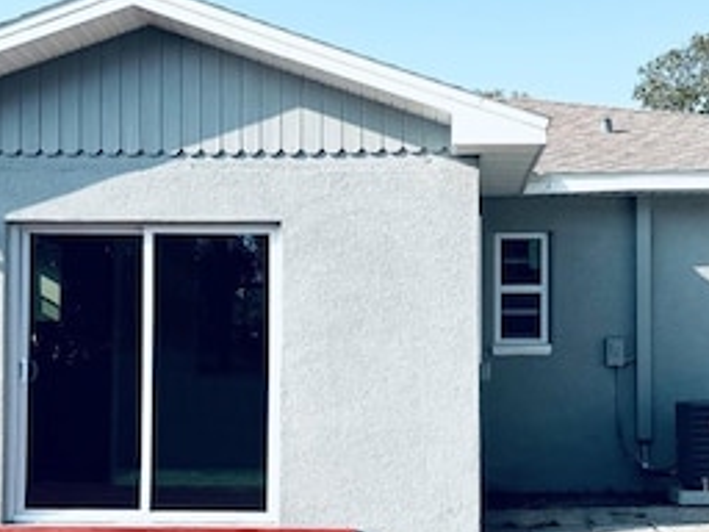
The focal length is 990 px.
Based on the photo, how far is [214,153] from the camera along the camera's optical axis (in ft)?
20.5

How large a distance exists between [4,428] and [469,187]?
3.25 metres

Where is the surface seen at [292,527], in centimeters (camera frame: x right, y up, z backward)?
(-38, -162, -606)

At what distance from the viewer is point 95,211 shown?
20.5 feet

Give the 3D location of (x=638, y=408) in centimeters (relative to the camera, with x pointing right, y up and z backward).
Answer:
(240, -121, -830)

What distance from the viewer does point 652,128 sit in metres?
10.8

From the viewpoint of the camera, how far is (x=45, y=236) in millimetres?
6481

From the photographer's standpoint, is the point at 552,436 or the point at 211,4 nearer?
the point at 211,4

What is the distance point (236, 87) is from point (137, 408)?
233 cm

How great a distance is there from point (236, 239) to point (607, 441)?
3.87 m

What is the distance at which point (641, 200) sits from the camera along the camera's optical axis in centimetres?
840

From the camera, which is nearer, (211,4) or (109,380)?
(211,4)

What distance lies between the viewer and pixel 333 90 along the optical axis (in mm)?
6210

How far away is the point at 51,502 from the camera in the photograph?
21.3ft

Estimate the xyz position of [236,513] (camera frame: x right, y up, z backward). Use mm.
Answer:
(-752, -1594, -6307)

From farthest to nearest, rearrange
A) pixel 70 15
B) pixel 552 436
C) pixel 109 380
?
pixel 552 436 → pixel 109 380 → pixel 70 15

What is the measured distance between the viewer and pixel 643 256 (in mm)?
8360

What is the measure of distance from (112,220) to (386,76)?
1.92 m

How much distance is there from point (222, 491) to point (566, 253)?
146 inches

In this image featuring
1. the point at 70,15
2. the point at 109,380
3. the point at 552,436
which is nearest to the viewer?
the point at 70,15

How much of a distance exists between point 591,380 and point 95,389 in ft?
13.5

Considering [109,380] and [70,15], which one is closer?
[70,15]

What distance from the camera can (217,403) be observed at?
6954 millimetres
